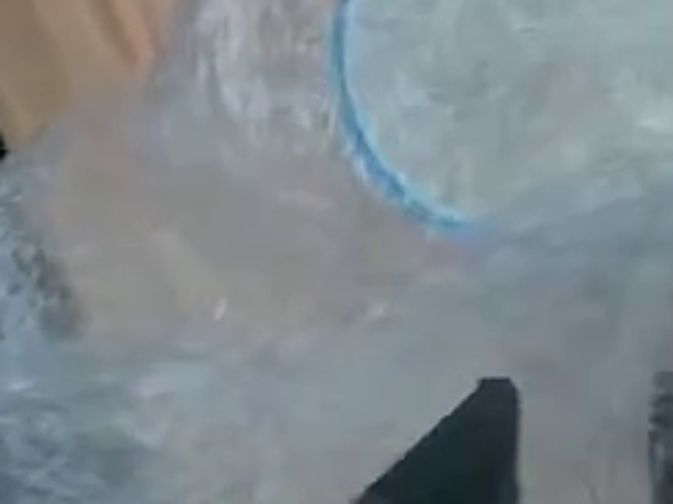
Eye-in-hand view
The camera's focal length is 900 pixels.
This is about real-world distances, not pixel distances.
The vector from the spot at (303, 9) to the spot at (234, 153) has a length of 5.3 centimeters.
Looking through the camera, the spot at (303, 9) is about 29.9 centimeters away.
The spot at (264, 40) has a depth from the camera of 30.2 centimeters.
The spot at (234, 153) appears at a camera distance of 29.3 centimeters.
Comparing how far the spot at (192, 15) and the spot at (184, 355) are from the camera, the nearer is the spot at (184, 355).
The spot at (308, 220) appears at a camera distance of 27.4 centimeters.
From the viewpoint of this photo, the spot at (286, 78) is 29.3 centimeters away.
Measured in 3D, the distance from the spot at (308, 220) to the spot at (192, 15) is 9.5 centimeters.
